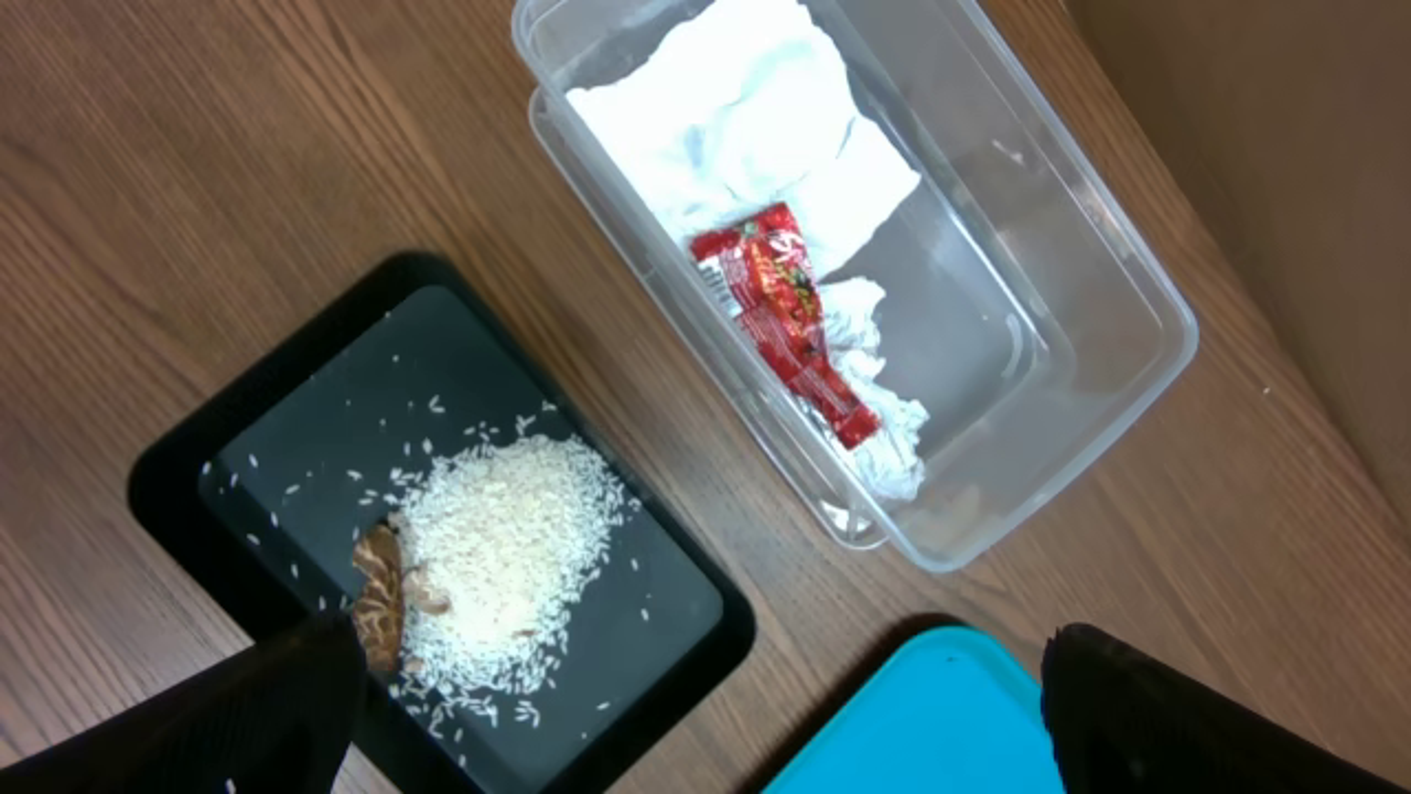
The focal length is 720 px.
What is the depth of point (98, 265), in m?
0.361
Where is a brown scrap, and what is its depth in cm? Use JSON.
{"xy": [380, 585], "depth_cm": 35.8}
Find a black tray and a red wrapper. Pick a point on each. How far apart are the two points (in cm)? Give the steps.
Black tray: pixel (199, 475), depth ~ 36.5 cm
Red wrapper: pixel (783, 309), depth ~ 37.3 cm
Difference across the image ~ 31.3 cm
Depth difference = 37.3 - 36.5 = 0.8 cm
Straight-line distance = sqrt(difference across the image**2 + depth difference**2) = sqrt(31.3**2 + 0.8**2) = 31.3 cm
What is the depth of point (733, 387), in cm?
41.2
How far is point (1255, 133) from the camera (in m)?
0.414
